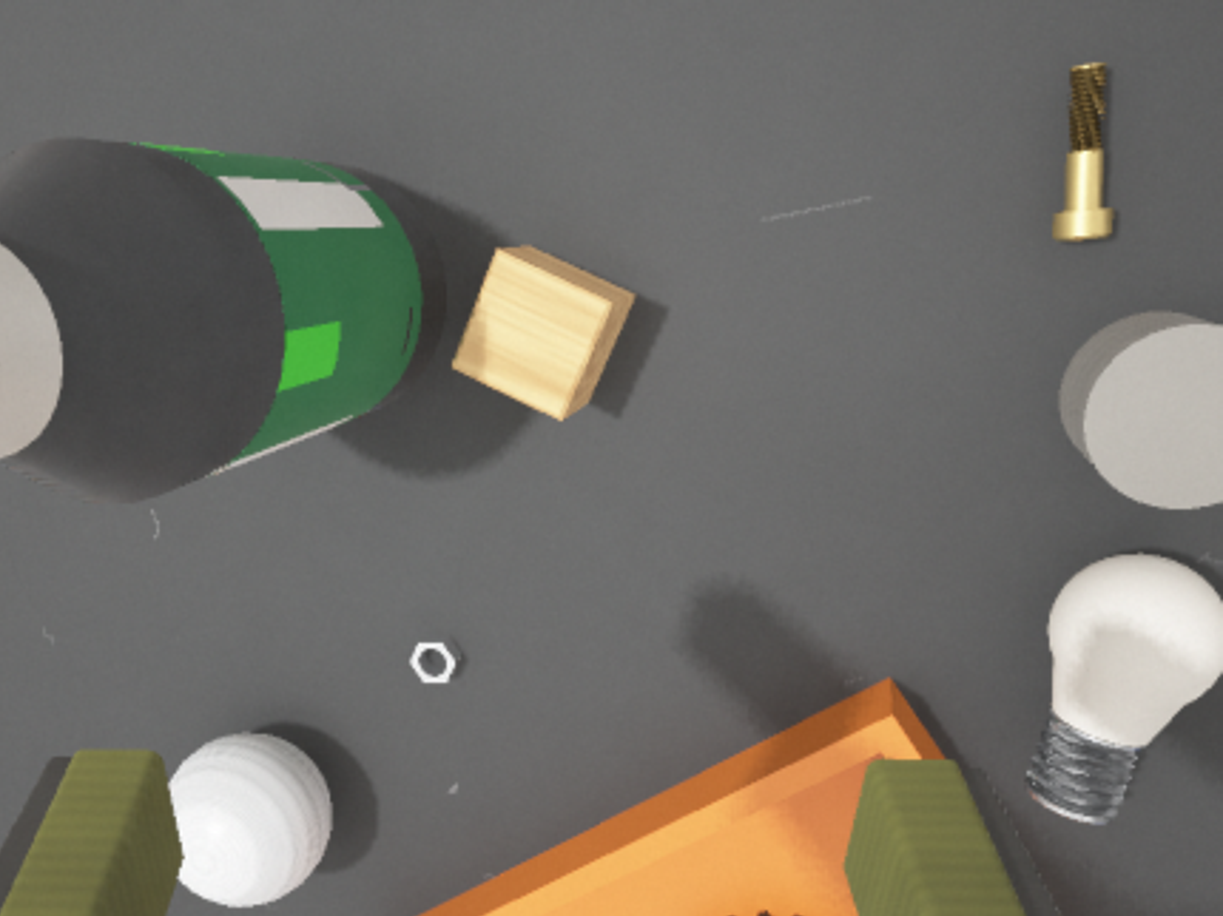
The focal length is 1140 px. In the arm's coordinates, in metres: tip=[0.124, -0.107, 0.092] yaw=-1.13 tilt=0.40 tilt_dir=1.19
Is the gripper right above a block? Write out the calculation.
Block: pixel (541, 331)
Spot straight below the gripper: (694, 504)
Error right in the picture ≈ -0.027 m
Error up in the picture ≈ 0.037 m
Picture right, in the arm's axes = (cos(yaw), sin(yaw)) = (cos(-1.13), sin(-1.13)) = (0.427, -0.904)
Picture up, in the arm's axes = (-sin(yaw), cos(yaw)) = (0.904, 0.427)
Move = error right × picture right + error up × picture up = -0.027 × (0.427, -0.904) + 0.037 × (0.904, 0.427) = (0.022, 0.040) m
Goal = tip + move = (0.124, -0.107) + (0.022, 0.040) = (0.146, -0.067) m
Distance to move = √(0.022² + 0.040²) = 0.046 m
Lined up (within 0.02 m)? 0.046 ≥ 0.02, so no
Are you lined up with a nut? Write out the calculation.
Nut: pixel (428, 667)
Spot straight below the gripper: (694, 504)
Error right in the picture ≈ -0.059 m
Error up in the picture ≈ -0.043 m
Picture right, in the arm's axes = (cos(yaw), sin(yaw)) = (cos(-1.13), sin(-1.13)) = (0.427, -0.904)
Picture up, in the arm's axes = (-sin(yaw), cos(yaw)) = (0.904, 0.427)
Move = error right × picture right + error up × picture up = -0.059 × (0.427, -0.904) + (-0.043) × (0.904, 0.427) = (-0.064, 0.035) m
Goal = tip + move = (0.124, -0.107) + (-0.064, 0.035) = (0.060, -0.072) m
Distance to move = √((-0.064)² + 0.035²) = 0.073 m
Lined up (within 0.02 m)? 0.073 ≥ 0.02, so no
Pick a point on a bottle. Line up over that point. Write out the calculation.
Bottle: pixel (118, 317)
Spot straight below the gripper: (694, 504)
Error right in the picture ≈ -0.064 m
Error up in the picture ≈ 0.045 m
Picture right, in the arm's axes = (cos(yaw), sin(yaw)) = (cos(-1.13), sin(-1.13)) = (0.427, -0.904)
Picture up, in the arm's axes = (-sin(yaw), cos(yaw)) = (0.904, 0.427)
Move = error right × picture right + error up × picture up = -0.064 × (0.427, -0.904) + 0.045 × (0.904, 0.427) = (0.013, 0.077) m
Goal = tip + move = (0.124, -0.107) + (0.013, 0.077) = (0.137, -0.030) m
Distance to move = √(0.013² + 0.077²) = 0.078 m
Lined up before moving (within 0.02 m)? 0.078 ≥ 0.02, so no
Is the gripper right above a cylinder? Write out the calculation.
Cylinder: pixel (1150, 408)
Spot straight below the gripper: (694, 504)
Error right in the picture ≈ 0.075 m
Error up in the picture ≈ 0.029 m
Picture right, in the arm's axes = (cos(yaw), sin(yaw)) = (cos(-1.13), sin(-1.13)) = (0.427, -0.904)
Picture up, in the arm's axes = (-sin(yaw), cos(yaw)) = (0.904, 0.427)
Move = error right × picture right + error up × picture up = 0.075 × (0.427, -0.904) + 0.029 × (0.904, 0.427) = (0.058, -0.055) m
Goal = tip + move = (0.124, -0.107) + (0.058, -0.055) = (0.182, -0.162) m
Distance to move = √(0.058² + (-0.055)²) = 0.080 m
Lined up (within 0.02 m)? 0.080 ≥ 0.02, so no
